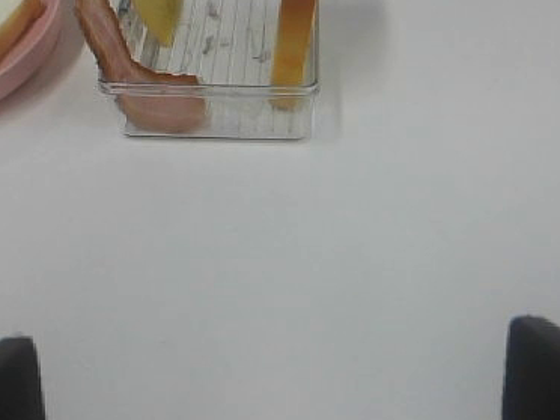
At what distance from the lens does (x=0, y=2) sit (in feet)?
1.70

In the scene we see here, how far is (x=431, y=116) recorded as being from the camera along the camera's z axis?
487 millimetres

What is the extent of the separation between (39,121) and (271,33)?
173mm

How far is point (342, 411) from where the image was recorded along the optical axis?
0.37 metres

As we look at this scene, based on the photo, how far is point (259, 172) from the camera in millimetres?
459

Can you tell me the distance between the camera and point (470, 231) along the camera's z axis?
1.417 ft

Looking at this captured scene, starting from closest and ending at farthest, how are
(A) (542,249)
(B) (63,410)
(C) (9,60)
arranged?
(B) (63,410)
(A) (542,249)
(C) (9,60)

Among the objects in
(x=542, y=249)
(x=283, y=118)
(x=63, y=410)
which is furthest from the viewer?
(x=283, y=118)

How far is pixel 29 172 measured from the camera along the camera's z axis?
18.02 inches

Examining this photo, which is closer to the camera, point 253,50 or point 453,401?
point 453,401

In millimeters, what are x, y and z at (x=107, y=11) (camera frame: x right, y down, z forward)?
(-101, -117, 437)

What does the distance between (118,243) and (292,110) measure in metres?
0.13

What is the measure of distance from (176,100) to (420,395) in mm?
217

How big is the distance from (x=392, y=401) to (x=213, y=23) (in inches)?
12.05

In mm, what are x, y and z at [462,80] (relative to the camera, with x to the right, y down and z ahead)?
(123, -87, 508)

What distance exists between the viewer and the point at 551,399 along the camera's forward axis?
104 millimetres

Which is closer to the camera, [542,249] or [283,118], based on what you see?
[542,249]

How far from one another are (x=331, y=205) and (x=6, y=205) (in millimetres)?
192

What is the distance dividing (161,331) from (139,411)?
4.3 centimetres

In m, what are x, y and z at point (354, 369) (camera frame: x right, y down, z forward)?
(0.037, 0.079, 0.380)

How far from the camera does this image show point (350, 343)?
1.275 ft

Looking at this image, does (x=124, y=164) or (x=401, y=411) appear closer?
(x=401, y=411)

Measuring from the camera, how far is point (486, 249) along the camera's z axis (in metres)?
0.42
